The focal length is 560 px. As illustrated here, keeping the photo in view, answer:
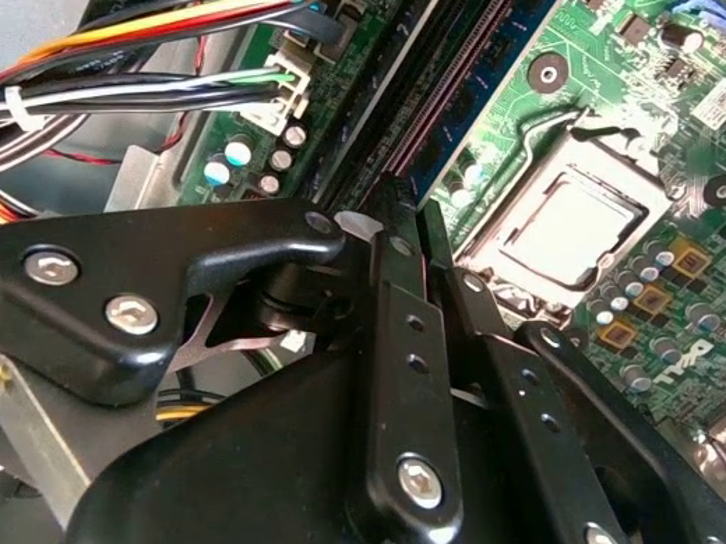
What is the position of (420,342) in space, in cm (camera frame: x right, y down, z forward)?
(1.0, 1.2, 9.3)

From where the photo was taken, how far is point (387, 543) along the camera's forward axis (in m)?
0.063

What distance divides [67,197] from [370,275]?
5.40 inches

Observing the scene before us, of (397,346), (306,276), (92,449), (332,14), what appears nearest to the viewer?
(92,449)

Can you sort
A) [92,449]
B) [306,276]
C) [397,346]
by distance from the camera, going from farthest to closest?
[306,276], [397,346], [92,449]

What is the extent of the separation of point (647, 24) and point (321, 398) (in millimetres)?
140

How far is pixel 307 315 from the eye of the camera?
114 millimetres

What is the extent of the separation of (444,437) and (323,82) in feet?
0.368

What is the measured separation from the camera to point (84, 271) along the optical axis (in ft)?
0.247

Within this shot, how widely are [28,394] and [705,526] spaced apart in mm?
98

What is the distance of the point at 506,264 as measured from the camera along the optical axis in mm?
191

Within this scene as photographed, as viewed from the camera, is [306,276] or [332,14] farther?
[332,14]

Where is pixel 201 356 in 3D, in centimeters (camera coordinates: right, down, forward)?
(-2.9, 1.5, 10.2)

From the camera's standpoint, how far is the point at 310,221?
0.380 ft

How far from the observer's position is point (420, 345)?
0.092 metres

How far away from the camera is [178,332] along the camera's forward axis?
7.5 centimetres

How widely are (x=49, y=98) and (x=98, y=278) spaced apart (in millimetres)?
57

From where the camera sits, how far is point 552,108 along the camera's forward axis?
16.5cm

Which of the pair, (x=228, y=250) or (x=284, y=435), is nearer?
(x=284, y=435)

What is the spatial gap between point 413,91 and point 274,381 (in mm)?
104

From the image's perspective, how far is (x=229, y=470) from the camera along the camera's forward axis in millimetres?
65

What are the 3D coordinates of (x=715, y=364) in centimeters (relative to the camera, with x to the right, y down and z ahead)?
(14.2, 3.7, 22.2)

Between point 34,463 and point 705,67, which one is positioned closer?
point 34,463
